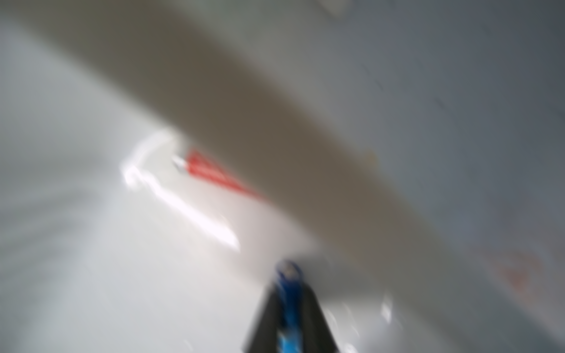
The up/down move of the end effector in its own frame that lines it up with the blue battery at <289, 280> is 0.6in up.
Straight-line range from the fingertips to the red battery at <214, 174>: 2.5in.
